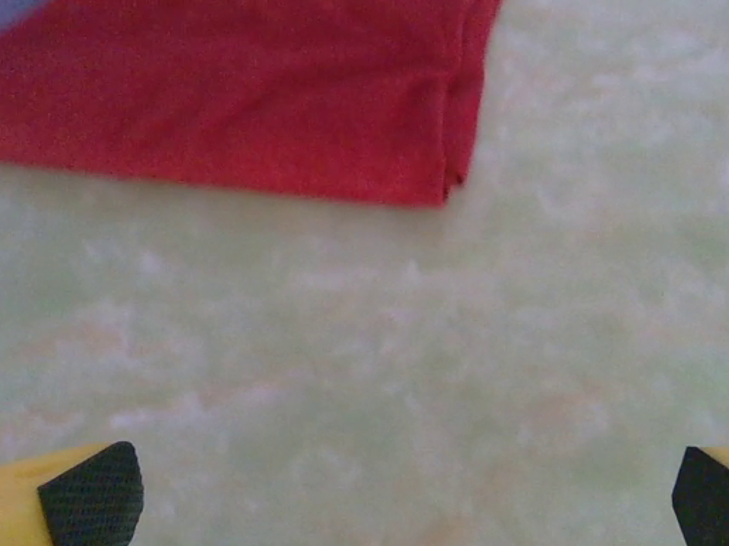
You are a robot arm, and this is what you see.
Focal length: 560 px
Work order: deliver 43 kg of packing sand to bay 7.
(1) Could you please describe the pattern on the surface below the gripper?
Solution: Mottled, marble-like pattern
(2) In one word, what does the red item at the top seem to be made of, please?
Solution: Fabric
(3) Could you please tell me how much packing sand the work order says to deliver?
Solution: The work order says to deliver 43 kg of packing sand.
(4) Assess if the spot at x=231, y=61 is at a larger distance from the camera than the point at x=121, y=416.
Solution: yes
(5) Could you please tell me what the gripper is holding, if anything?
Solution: Nothing
